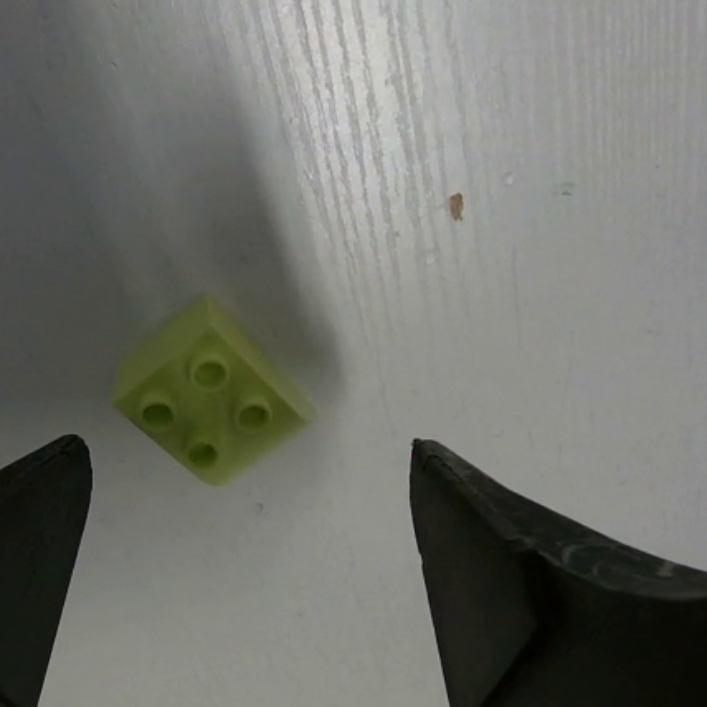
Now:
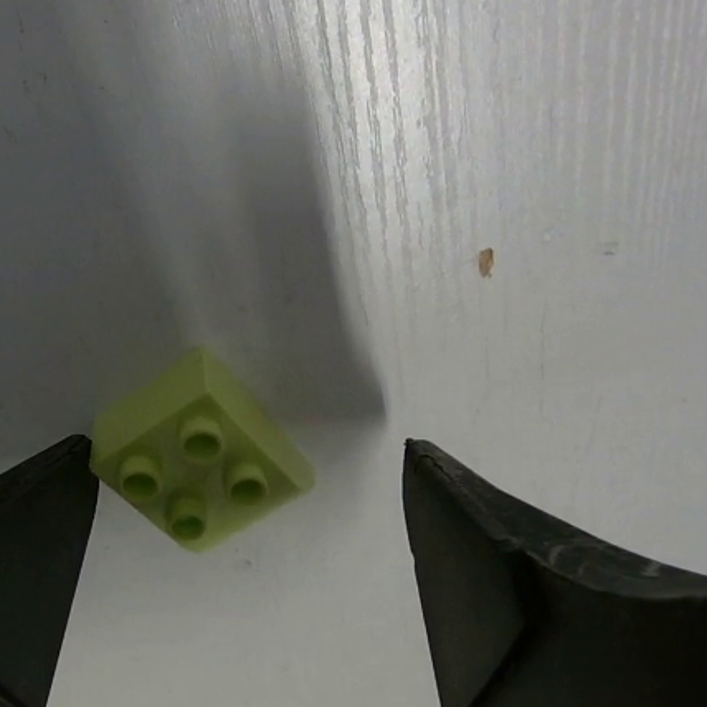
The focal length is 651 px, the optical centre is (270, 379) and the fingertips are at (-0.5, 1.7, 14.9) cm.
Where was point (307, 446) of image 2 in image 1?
[306, 386]
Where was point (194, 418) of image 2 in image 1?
[201, 352]
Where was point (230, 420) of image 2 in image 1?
[233, 352]
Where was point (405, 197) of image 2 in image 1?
[380, 149]
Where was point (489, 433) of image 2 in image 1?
[474, 370]
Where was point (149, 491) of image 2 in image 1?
[166, 420]
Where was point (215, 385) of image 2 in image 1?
[218, 322]
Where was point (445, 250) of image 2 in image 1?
[419, 196]
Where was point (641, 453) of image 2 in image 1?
[618, 385]
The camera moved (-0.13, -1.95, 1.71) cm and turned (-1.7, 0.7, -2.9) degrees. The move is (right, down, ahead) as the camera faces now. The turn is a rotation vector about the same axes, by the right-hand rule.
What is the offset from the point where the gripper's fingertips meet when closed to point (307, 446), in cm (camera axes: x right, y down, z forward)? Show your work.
Match in image 1: (306, 386)
Lens distortion: small
Without the rotation = (306, 386) rotated by (1.7, -0.7, 2.9) degrees = (298, 368)
Shift in y = 368 - 446 = -78 px
Pixels from centre = 368 - 379 = -11 px
Depth = (focal length * move down - pixels from centre * move ahead) / shift = (651 * (-1.95) - (-11) * 1.71) / (-78) = (-1269.45 - (-18.81)) / (-78) = -1250.64 / (-78) = 16.0 cm
Right of the camera = (x - centre x) * depth / focal length = (307 - 270) * 16.0 / 651 = 0.9 cm
Down from the camera = (y - centre y) * depth / focal length = (446 - 379) * 16.0 / 651 = 1.6 cm
From the fingertips = (right, down, depth) - fingertips = (0.9, 1.6, 16.0) - (-0.5, 1.7, 14.9) = (1.4, -0.1, 1.1) cm
Between the fingers? maybe
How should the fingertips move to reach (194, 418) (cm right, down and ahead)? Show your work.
Match in image 1: (201, 352)
Lens distortion: small
Without the rotation = (201, 352) rotated by (1.7, -0.7, 2.9) degrees = (195, 329)
Shift in y = 329 - 418 = -89 px
Pixels from centre = 329 - 379 = -50 px
Depth = (focal length * move down - pixels from centre * move ahead) / shift = (651 * (-1.95) - (-50) * 1.71) / (-89) = (-1269.45 - (-85.5)) / (-89) = -1183.95 / (-89) = 13.3 cm
Right of the camera = (x - centre x) * depth / focal length = (194 - 270) * 13.3 / 651 = -1.6 cm
Down from the camera = (y - centre y) * depth / focal length = (418 - 379) * 13.3 / 651 = 0.8 cm
From the fingertips = (right, down, depth) - fingertips = (-1.6, 0.8, 13.3) - (-0.5, 1.7, 14.9) = (-1.1, -0.9, -1.6) cm
Between the fingers? no
